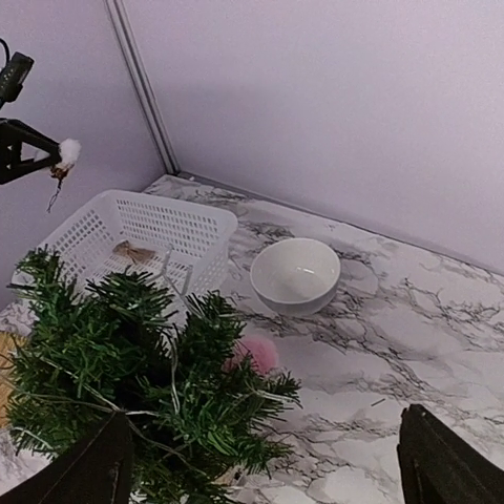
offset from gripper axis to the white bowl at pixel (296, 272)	right: 4.9 centimetres and down: 16.6 centimetres
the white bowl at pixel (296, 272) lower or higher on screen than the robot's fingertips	higher
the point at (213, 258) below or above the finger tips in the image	above
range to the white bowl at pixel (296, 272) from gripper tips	42.1 centimetres
